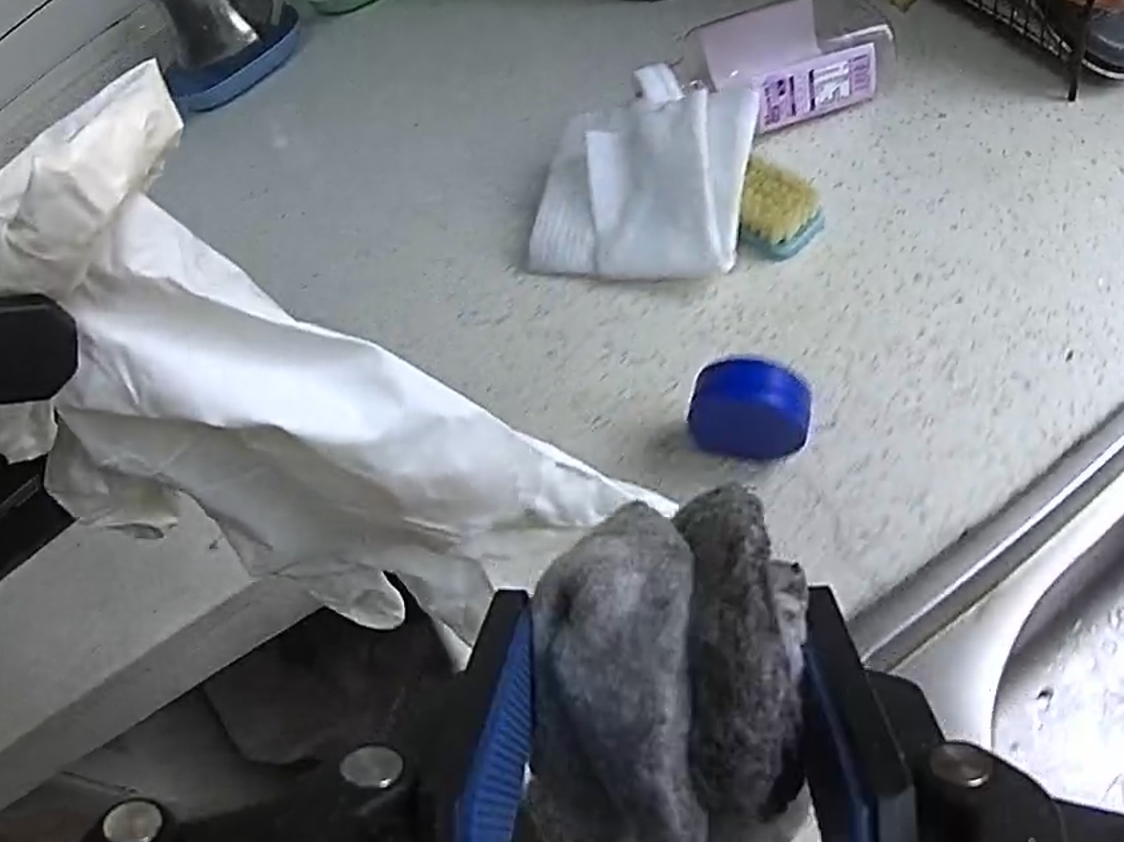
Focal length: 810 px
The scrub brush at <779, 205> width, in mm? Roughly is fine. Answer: Around 38 millimetres, I'd say.
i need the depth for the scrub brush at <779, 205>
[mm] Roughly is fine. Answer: 343 millimetres.
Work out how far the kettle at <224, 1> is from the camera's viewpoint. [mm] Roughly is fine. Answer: Somewhere near 480 millimetres.
